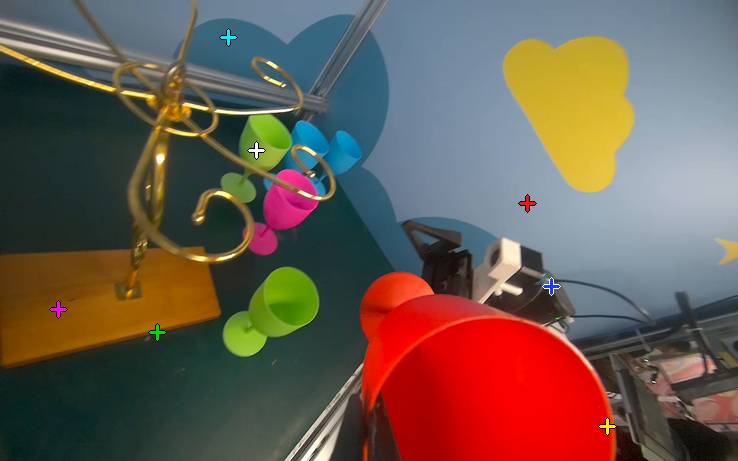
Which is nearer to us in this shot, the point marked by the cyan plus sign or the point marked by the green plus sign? the point marked by the green plus sign
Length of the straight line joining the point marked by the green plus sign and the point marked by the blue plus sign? 52.7 centimetres
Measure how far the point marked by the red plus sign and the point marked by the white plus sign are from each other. 63.9 centimetres
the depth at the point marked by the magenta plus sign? 30.5 centimetres
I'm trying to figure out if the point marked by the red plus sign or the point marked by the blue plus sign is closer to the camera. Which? the point marked by the blue plus sign
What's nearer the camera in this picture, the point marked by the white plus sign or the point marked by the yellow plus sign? the point marked by the yellow plus sign
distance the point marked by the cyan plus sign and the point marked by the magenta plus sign 56.5 centimetres
